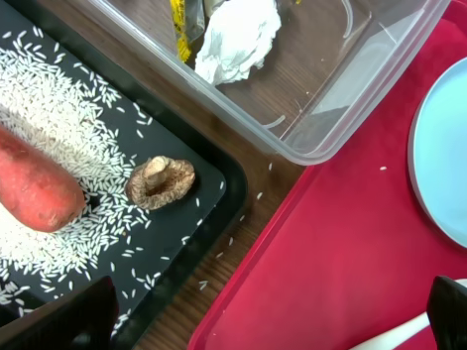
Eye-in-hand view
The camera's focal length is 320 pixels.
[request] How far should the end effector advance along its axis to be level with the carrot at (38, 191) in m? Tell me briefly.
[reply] Roughly 0.093 metres.
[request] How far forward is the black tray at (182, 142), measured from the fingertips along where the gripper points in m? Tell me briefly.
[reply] 0.160 metres.
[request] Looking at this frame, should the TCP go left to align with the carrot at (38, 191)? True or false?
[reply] true
